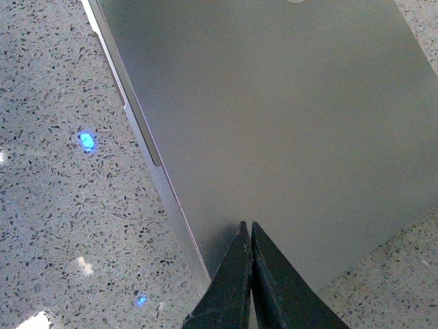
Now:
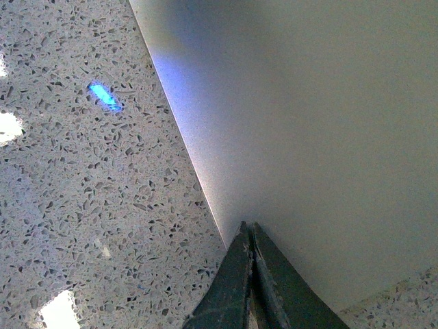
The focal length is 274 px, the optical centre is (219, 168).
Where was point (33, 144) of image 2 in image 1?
[37, 171]
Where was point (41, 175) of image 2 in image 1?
[43, 194]
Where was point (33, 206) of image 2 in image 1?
[37, 217]
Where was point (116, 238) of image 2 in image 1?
[99, 239]
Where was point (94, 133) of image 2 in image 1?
[83, 163]
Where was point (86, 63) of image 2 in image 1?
[77, 111]
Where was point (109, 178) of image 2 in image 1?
[94, 195]
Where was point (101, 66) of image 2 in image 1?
[88, 113]
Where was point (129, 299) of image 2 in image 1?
[108, 284]
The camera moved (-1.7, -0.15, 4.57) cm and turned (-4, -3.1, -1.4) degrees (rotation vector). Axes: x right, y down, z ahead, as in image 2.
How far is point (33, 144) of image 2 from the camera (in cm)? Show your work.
Match in image 1: (37, 171)
Lens distortion: small
Corrected for the turn = (37, 171) rotated by (4, 3.1, 1.4) degrees = (57, 148)
Shift in x = 57 - 33 = 24 px
Pixels from centre = 57 - 219 = -162 px
Depth = (focal length · move right - pixels from centre · move ahead) / shift = (274 · (-1.7) - (-162) · 4.57) / 24 = (-465.8 - (-740.34)) / 24 = 274.54 / 24 = 11.4 cm
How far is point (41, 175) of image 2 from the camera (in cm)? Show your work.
Match in image 1: (43, 194)
Lens distortion: small
Corrected for the turn = (43, 194) rotated by (4, 3.1, 1.4) degrees = (64, 170)
Shift in x = 64 - 41 = 23 px
Pixels from centre = 64 - 219 = -155 px
Depth = (focal length · move right - pixels from centre · move ahead) / shift = (274 · (-1.7) - (-155) · 4.57) / 23 = (-465.8 - (-708.35)) / 23 = 242.55 / 23 = 10.5 cm
